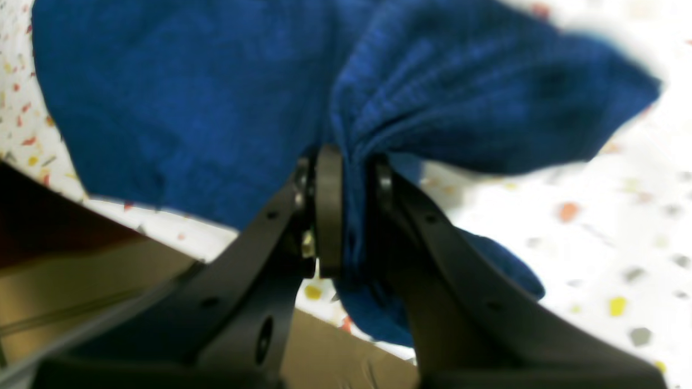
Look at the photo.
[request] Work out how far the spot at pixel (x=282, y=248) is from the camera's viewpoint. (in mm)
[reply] 78 millimetres
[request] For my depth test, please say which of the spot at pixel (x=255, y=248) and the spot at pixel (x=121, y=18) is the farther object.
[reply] the spot at pixel (x=121, y=18)
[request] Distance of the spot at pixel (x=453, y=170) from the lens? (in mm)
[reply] 181 millimetres
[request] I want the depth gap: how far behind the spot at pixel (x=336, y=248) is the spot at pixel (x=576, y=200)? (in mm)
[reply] 71 millimetres
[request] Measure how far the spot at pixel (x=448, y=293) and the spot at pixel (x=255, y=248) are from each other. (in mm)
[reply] 44 millimetres
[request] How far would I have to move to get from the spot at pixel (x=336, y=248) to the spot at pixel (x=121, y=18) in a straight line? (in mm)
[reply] 221 millimetres
